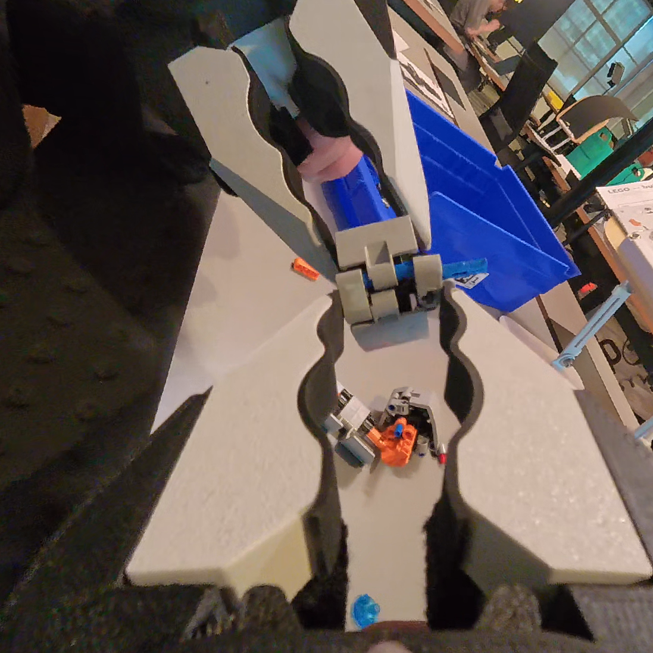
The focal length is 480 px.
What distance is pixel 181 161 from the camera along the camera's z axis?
1.133ft

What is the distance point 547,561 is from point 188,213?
12.22 inches

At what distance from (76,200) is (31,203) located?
0.02m

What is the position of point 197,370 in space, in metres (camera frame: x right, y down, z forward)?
(-0.070, 0.025, 0.283)

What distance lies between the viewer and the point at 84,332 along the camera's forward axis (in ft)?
0.77

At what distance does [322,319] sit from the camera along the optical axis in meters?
0.12

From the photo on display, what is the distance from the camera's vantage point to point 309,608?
232 mm

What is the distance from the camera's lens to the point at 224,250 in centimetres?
36.0

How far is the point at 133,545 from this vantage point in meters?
0.07

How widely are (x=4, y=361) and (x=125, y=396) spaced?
0.04 m

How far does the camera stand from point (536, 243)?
0.60 m

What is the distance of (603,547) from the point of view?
0.06m

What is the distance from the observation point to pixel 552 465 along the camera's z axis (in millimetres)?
73

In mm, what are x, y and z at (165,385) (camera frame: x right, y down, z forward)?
(-82, 32, 266)

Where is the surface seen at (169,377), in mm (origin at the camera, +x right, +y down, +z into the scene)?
(-81, 28, 271)
